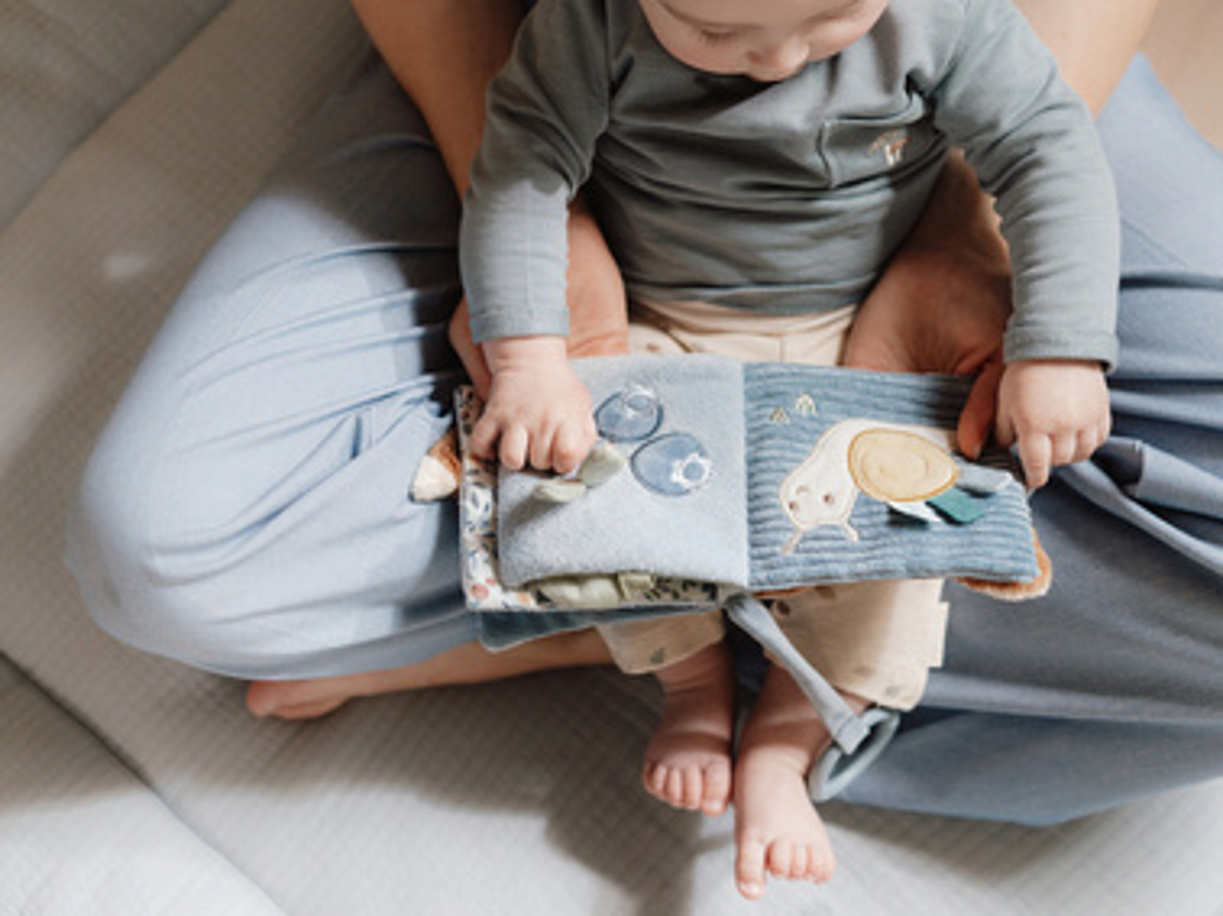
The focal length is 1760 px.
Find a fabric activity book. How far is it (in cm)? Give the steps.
Position in the image: (742, 503)
Edge pixels: (464, 522), (1020, 483)
Size in pixels = √((1020 - 464)² + (522 - 483)²) = 557 px
Real size ≈ 29.0 cm
Distance from the camera = focal length × real size / size in pixels = 1760 × 29.0 / 557 = 91.6 cm
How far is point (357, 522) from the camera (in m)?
0.959
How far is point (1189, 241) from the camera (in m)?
1.002
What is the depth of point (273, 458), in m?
0.962
